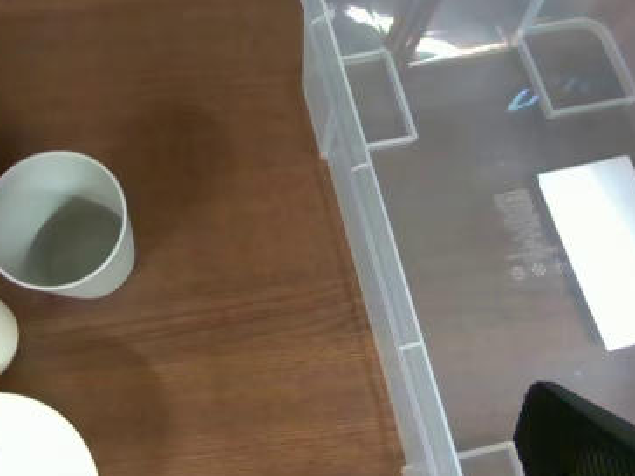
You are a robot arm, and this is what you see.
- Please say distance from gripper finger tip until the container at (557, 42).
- 18 inches
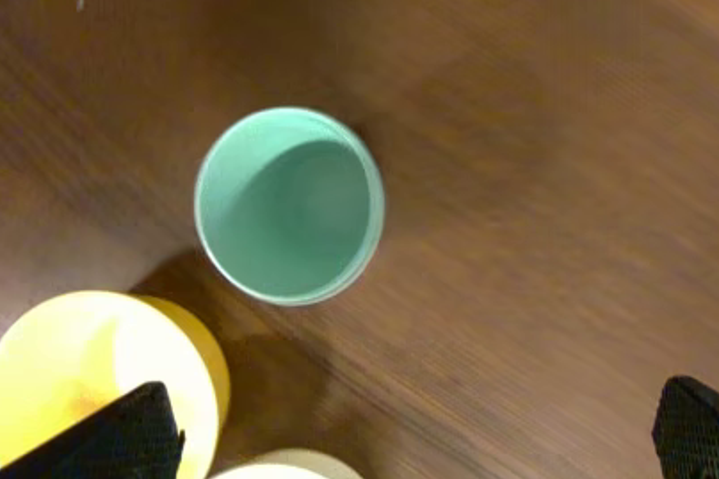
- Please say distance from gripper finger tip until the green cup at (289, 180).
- 9 inches
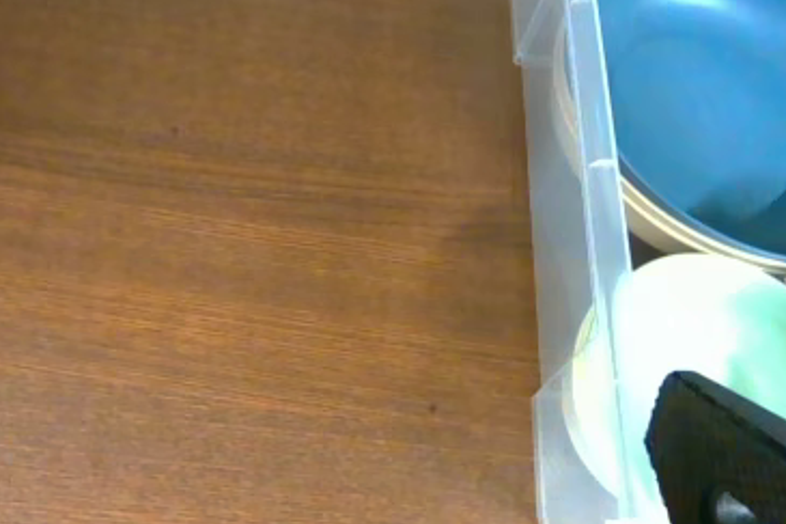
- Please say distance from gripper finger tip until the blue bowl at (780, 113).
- 17 inches
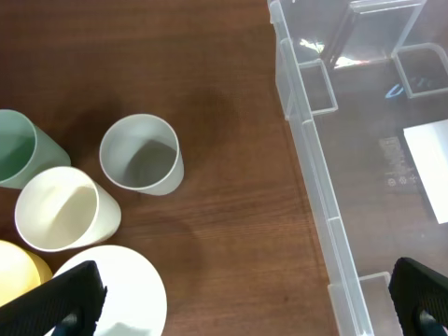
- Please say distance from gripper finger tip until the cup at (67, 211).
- 13 inches
